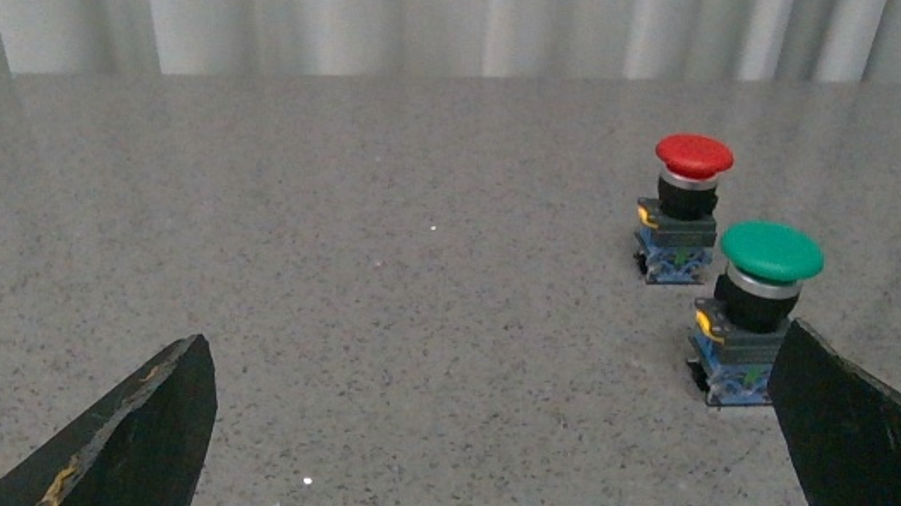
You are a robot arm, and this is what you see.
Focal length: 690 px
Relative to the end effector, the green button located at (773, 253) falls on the right.
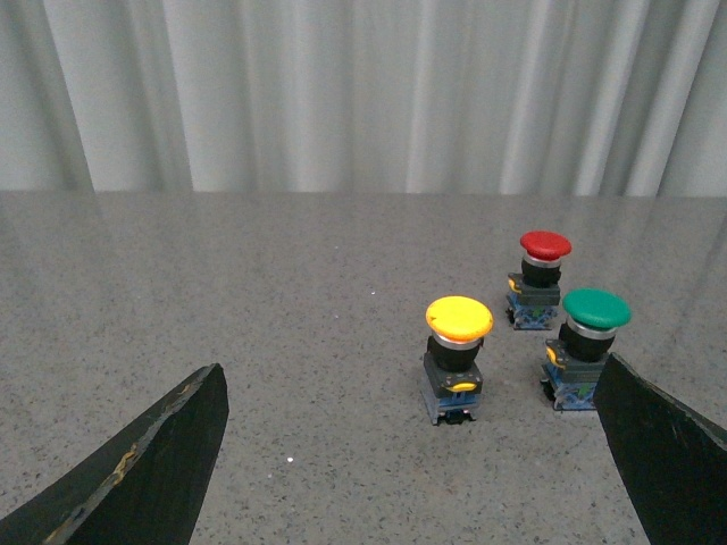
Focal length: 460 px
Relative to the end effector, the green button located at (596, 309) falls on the right.
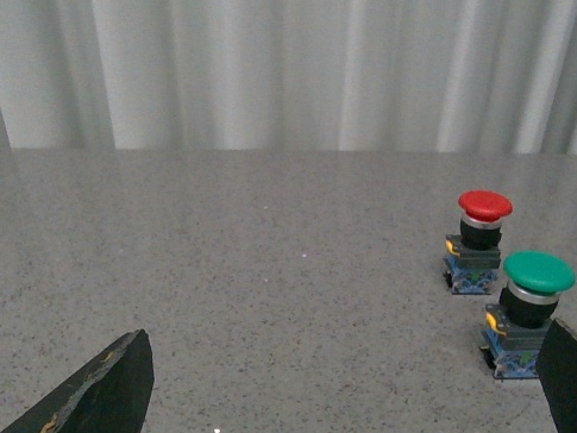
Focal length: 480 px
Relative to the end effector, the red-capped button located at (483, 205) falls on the right.
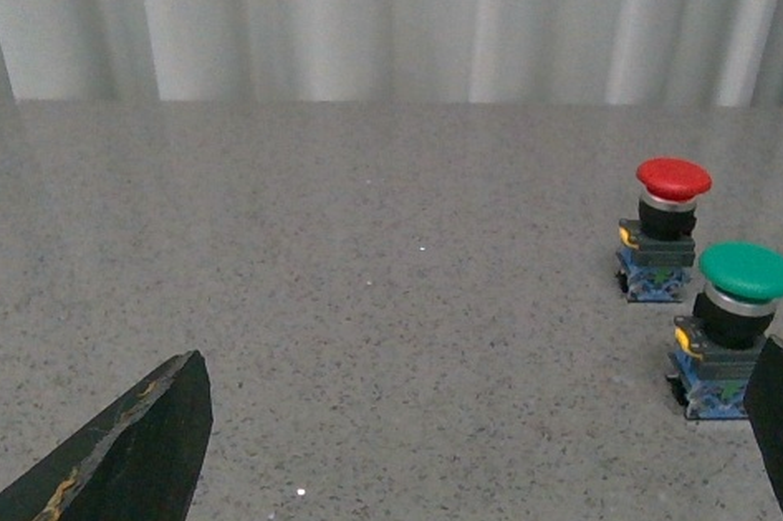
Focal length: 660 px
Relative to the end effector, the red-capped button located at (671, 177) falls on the right.
